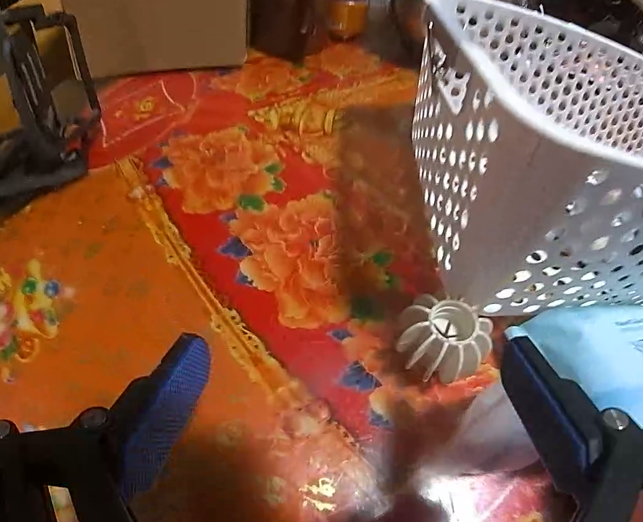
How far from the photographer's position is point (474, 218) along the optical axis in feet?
0.481

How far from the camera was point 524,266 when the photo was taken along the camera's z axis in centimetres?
13.9

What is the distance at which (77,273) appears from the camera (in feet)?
0.639

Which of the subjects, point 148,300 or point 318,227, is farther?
point 318,227

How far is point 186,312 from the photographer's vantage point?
188 millimetres

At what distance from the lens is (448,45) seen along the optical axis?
0.485 ft

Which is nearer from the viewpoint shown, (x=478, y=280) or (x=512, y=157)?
(x=512, y=157)

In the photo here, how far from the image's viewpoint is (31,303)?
0.585ft

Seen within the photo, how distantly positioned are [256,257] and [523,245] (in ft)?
0.459

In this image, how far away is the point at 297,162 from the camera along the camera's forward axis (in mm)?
265

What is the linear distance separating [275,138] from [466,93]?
0.574 ft

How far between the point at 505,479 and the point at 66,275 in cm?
26.0

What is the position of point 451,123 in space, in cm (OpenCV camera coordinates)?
(6.1, -6.5, 16.5)

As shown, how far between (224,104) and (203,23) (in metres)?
0.097

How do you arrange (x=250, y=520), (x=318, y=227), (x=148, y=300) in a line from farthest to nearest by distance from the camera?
(x=318, y=227), (x=148, y=300), (x=250, y=520)

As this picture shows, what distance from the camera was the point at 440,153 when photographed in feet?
0.618

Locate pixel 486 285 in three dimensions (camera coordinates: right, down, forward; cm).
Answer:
(7.3, 1.2, 15.8)

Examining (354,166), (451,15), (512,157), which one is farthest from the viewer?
(354,166)

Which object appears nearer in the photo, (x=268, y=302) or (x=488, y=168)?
(x=488, y=168)

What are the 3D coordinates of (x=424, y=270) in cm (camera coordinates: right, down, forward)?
(5.9, 0.6, 21.3)

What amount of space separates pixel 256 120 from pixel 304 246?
5.48 inches

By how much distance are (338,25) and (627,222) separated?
1.354ft

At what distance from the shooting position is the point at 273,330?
0.186 metres
